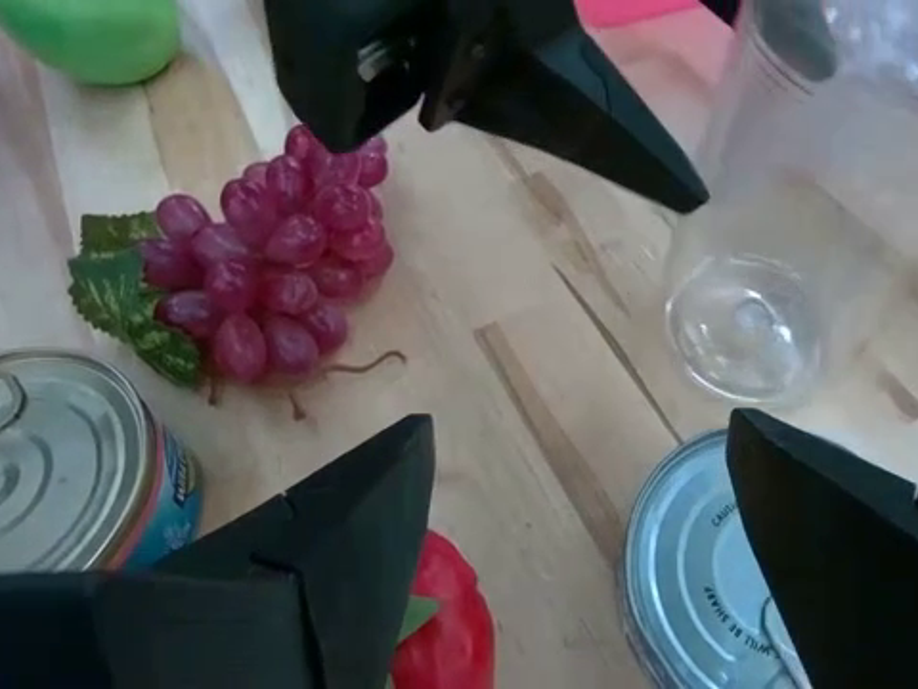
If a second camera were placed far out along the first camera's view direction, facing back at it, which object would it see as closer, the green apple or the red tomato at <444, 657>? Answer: The green apple
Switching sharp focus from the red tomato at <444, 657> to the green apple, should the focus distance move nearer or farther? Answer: Farther
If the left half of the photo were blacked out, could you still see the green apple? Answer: No
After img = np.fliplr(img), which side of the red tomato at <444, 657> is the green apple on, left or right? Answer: Right
